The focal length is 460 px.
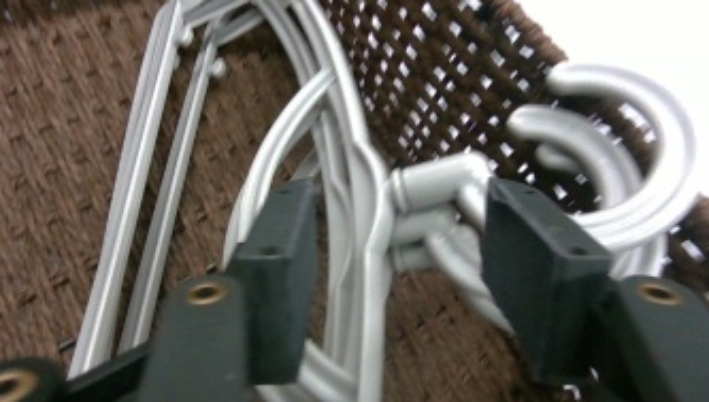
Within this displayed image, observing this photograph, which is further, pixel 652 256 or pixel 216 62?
pixel 216 62

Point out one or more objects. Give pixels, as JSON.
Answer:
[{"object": "grey hangers", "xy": [339, 173]}]

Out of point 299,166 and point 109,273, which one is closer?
point 109,273

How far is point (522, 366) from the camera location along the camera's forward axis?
212 millimetres

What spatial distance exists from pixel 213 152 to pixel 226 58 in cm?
6.0

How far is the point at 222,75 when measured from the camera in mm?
244

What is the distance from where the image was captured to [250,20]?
0.804ft

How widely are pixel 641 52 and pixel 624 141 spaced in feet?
0.962

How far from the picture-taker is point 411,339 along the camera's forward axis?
20.7 centimetres

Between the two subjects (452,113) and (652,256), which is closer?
(652,256)

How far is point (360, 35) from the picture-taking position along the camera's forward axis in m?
0.225

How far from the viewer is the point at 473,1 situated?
16.1 centimetres

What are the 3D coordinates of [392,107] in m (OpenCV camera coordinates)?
(0.019, -0.047, 0.227)

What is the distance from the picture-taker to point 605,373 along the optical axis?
6.8 cm

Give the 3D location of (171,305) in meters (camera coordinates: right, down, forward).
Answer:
(-0.026, 0.015, 0.067)

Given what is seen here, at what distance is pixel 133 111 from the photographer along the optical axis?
0.729ft

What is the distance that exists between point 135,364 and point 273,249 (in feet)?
0.085

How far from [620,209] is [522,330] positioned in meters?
0.045
